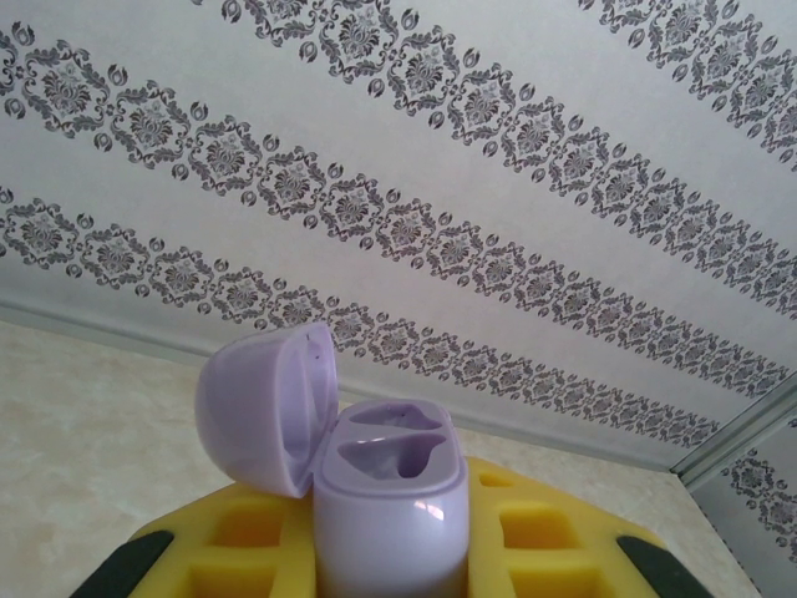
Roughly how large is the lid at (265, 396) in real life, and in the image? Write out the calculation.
Actual size ≈ 2.2 cm
Edge pixels: (260, 334), (274, 492)
Size in pixels = √((274 - 260)² + (492 - 334)²) = 159 px
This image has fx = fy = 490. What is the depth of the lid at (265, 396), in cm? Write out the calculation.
Distance from the camera = focal length × actual size / size in pixels = 490 × 2.2 / 159 = 6.8 cm
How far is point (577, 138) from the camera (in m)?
0.458
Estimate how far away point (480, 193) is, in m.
0.476
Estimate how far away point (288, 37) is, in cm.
36.8
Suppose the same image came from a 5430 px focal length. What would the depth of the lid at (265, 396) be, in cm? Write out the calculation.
Distance from the camera = focal length × actual size / size in pixels = 5430 × 2.2 / 159 = 75.1 cm
